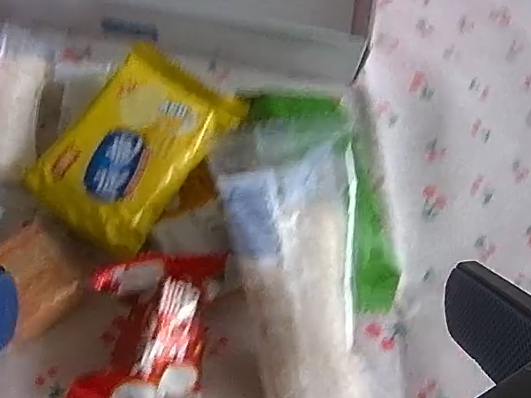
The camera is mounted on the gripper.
1. Measure the green packet at pixel (376,266) to the red candy pack at pixel (151,382), straight line. Report lengths in inches. No need to be exact.
4 inches
2. need width of the yellow chip packet at pixel (111,176)
Report lengths in inches. No need to be exact.
2 inches
3. What is the longest dimension of the yellow chip packet at pixel (111,176) in inches? No need to be exact.
3 inches
